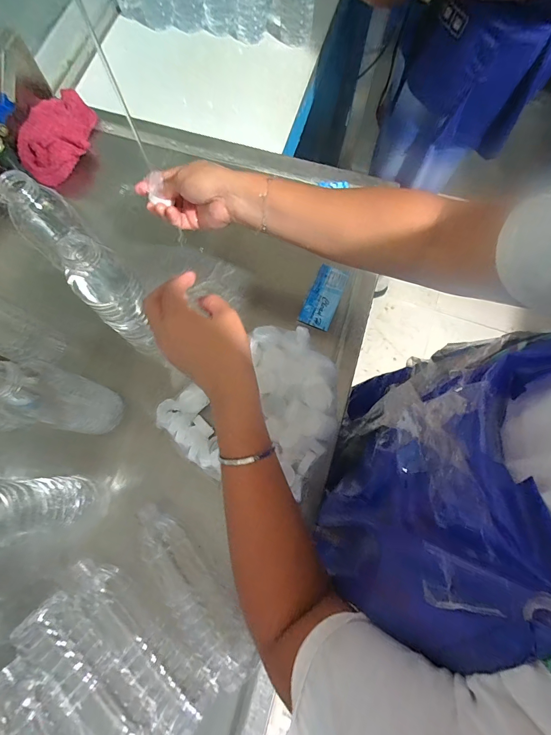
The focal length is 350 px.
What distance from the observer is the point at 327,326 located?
1.674ft

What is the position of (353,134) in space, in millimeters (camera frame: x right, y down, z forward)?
(308, -917, 1380)

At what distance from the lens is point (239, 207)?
0.389 m

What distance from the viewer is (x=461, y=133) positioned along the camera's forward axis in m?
0.667

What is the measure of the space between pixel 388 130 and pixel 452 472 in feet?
2.638

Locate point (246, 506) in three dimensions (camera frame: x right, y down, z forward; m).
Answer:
(-0.025, 0.121, 0.307)

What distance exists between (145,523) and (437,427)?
35.1 cm

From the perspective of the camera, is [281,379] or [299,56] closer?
[281,379]

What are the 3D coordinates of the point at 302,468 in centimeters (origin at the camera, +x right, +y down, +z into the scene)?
(3.4, 12.5, 43.7)

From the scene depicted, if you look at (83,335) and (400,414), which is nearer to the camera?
(400,414)

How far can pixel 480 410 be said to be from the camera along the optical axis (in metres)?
0.206

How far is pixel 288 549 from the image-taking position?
0.291 metres

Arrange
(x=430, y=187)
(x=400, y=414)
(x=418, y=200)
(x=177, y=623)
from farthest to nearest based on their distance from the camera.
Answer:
(x=430, y=187), (x=177, y=623), (x=418, y=200), (x=400, y=414)

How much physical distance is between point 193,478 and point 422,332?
1.183 meters

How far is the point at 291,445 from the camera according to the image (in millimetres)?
427

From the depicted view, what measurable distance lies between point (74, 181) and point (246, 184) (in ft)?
1.269

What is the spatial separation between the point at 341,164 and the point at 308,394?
4.607 feet

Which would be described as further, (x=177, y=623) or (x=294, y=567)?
(x=177, y=623)

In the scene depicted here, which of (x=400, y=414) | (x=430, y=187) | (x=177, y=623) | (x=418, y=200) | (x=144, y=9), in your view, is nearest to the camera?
(x=400, y=414)

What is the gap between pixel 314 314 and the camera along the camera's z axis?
0.510 m

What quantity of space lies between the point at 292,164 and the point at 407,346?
1011mm

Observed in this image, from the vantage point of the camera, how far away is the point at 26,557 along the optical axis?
0.425m

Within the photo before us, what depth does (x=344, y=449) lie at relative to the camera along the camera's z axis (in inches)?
20.50
